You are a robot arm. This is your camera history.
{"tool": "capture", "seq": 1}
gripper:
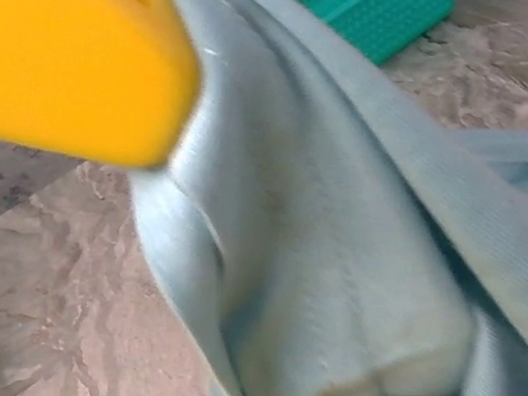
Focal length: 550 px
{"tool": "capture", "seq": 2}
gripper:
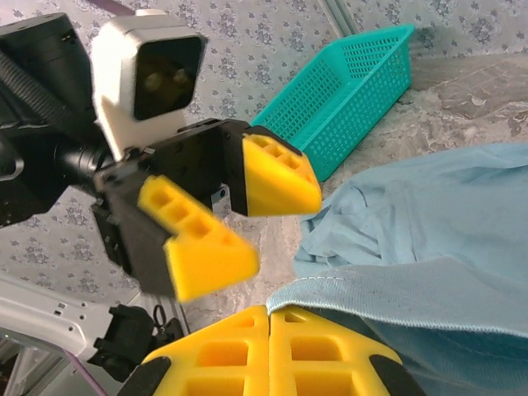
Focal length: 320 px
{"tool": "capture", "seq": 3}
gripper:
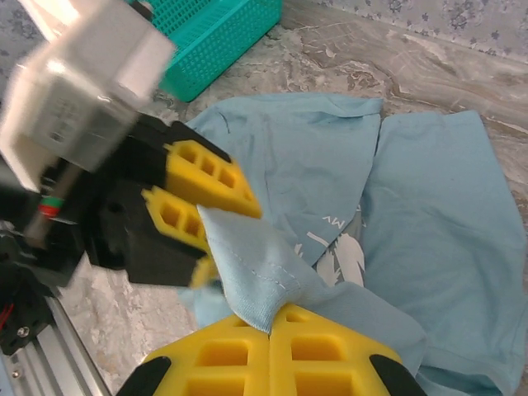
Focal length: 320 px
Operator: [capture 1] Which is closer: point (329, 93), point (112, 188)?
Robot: point (329, 93)
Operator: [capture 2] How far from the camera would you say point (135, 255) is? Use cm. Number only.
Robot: 14.9
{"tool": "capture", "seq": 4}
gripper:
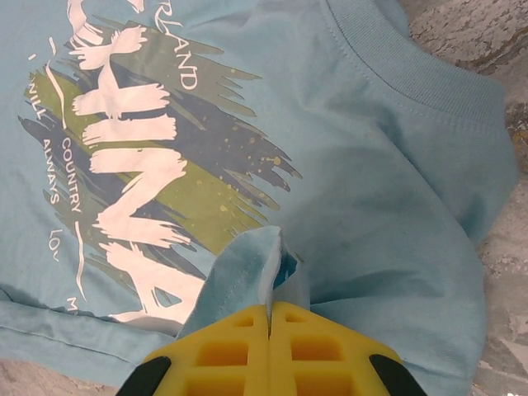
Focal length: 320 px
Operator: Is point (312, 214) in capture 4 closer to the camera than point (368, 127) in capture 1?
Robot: no
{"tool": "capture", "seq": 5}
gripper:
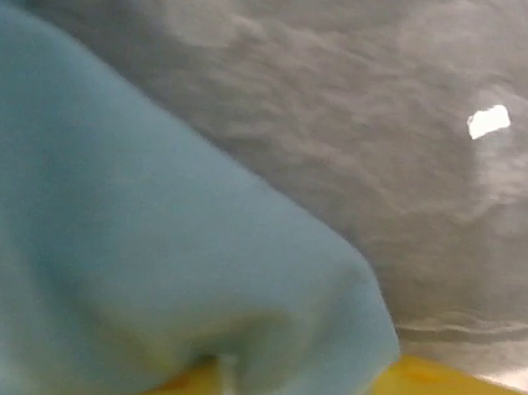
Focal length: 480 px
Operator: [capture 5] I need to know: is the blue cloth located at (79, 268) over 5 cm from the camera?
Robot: yes
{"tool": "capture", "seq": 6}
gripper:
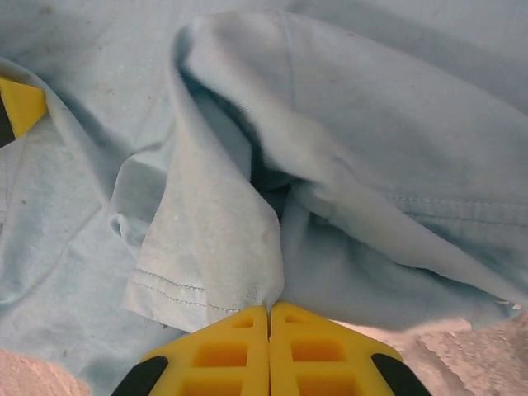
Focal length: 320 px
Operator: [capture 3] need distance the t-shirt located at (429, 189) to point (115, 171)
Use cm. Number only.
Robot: 37.7
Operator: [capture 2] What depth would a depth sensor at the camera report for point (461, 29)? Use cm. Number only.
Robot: 58.2
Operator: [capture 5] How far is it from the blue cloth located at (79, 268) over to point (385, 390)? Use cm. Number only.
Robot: 5.5
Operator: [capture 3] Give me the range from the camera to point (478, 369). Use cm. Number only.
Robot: 30.4
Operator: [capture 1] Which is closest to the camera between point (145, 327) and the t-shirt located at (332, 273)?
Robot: t-shirt located at (332, 273)
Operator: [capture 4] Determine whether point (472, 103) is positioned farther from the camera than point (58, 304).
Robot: no
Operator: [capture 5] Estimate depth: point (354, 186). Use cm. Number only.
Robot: 7.3
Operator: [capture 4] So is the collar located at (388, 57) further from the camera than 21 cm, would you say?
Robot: no
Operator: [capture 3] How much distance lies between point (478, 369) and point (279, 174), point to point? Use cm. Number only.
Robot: 30.4
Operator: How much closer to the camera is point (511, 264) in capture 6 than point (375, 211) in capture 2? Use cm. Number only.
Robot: 33.0
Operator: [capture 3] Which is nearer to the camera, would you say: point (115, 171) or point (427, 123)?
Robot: point (115, 171)
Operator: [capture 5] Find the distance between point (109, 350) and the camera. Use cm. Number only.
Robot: 7.7
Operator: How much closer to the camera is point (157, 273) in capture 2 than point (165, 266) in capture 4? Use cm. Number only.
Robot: 9.7
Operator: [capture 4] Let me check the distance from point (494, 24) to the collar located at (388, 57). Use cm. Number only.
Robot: 4.8
